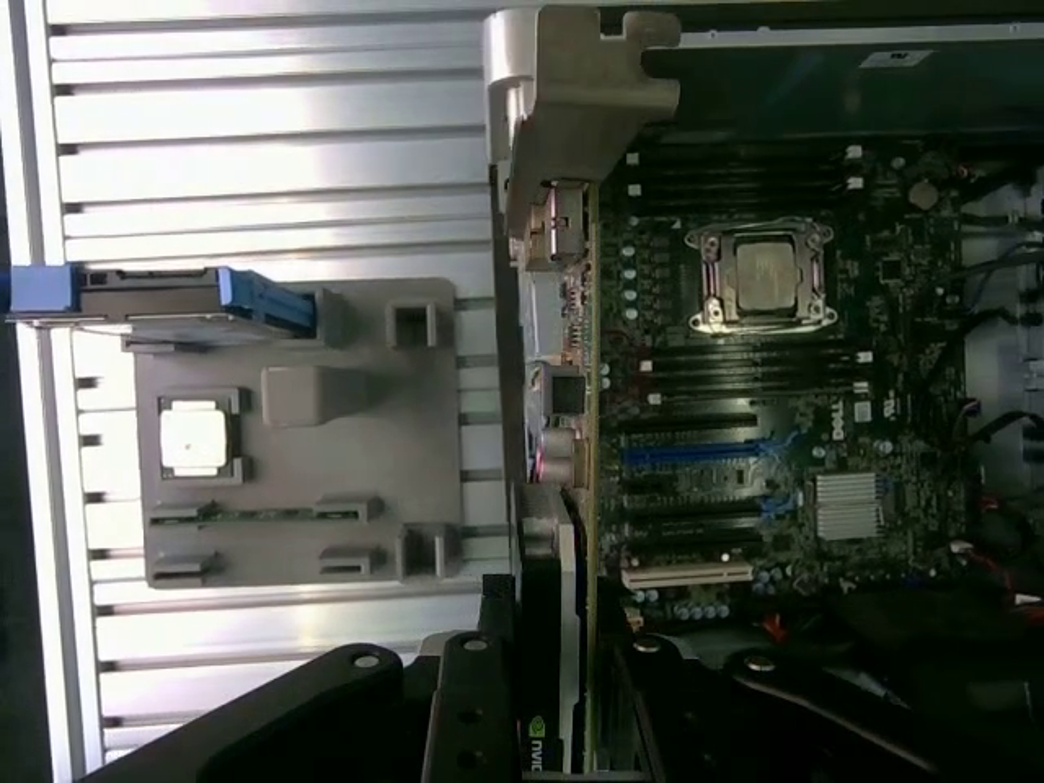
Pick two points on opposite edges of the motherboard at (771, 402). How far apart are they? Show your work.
Actual size ≈ 31.2 cm
Edges: (769, 146), (774, 611)
Size in the image = sqrt((774 - 769)^2 + (611 - 146)^2) = 465 px
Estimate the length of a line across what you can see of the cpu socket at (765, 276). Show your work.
Actual size ≈ 8.2 cm
Edges: (702, 279), (822, 274)
Size in the image = sqrt((822 - 702)^2 + (279 - 274)^2) = 120 px
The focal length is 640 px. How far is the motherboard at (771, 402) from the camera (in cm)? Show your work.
Distance from the camera = focal length * actual size / size in the image = 640 * 31.2 / 465 = 42.9 cm
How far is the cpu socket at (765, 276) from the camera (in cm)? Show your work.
Distance from the camera = focal length * actual size / size in the image = 640 * 8.2 / 120 = 43.7 cm
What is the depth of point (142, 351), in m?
0.402
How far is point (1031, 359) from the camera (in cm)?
45.2
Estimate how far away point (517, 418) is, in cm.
43.6
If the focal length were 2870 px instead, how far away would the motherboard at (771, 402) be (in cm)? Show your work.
Distance from the camera = focal length * actual size / size in the image = 2870 * 31.2 / 465 = 192.6 cm
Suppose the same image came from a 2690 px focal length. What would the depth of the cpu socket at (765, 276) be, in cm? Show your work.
Distance from the camera = focal length * actual size / size in the image = 2690 * 8.2 / 120 = 183.8 cm
